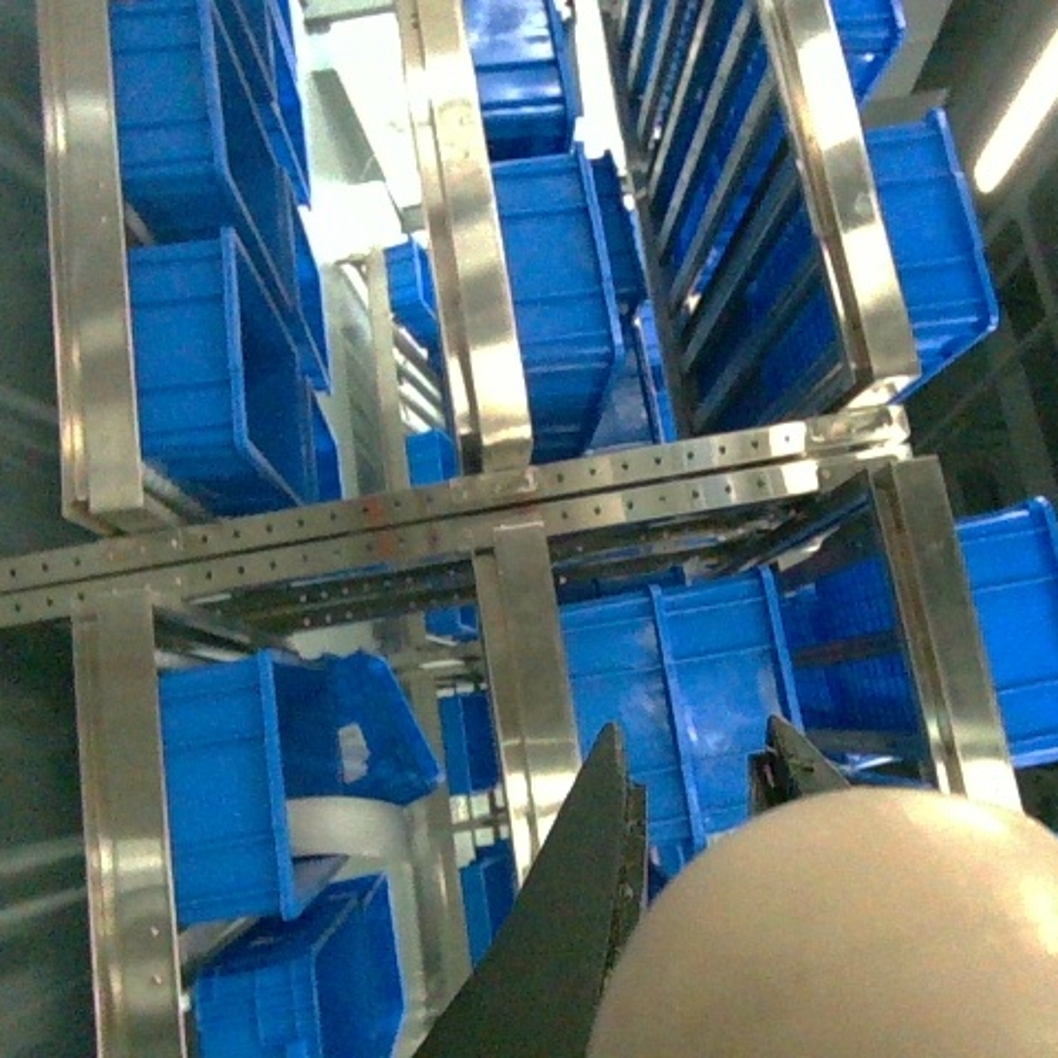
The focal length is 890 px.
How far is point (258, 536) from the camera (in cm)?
134.7
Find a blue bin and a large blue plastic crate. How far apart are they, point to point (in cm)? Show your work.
Blue bin: pixel (311, 986), depth ≈ 122.0 cm
Large blue plastic crate: pixel (523, 49), depth ≈ 138.8 cm
Offset in the image plane ≈ 142.1 cm
Depth offset = 138.8 - 122.0 = 16.8 cm
Straight-line distance = √(offset in the image plane² + depth offset²) = √(142.1² + 16.8²) = 143.1 cm
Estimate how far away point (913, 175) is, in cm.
133.6
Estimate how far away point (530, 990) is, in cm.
6.4
